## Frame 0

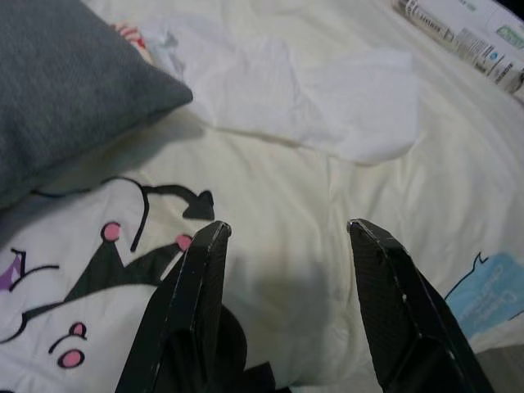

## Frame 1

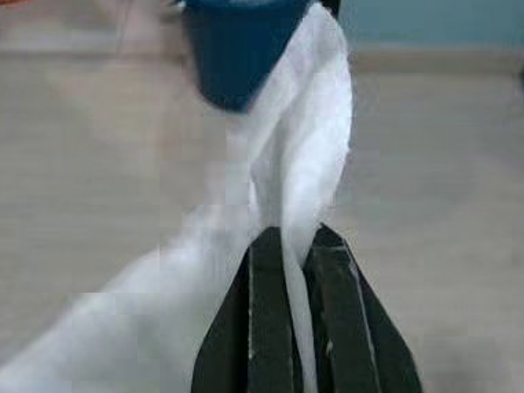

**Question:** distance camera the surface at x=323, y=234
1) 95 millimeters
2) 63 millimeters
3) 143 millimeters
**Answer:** 1

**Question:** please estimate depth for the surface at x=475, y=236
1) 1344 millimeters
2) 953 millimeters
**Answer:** 2

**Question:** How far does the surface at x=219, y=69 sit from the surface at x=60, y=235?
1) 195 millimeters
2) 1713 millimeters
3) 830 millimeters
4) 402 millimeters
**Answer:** 4

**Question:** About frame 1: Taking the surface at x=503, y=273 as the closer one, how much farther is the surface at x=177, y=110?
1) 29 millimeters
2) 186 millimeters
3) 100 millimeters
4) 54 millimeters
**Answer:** 2

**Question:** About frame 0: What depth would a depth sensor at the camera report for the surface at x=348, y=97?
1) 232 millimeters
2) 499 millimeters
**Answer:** 1

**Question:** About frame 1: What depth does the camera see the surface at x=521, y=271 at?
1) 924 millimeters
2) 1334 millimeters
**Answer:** 1

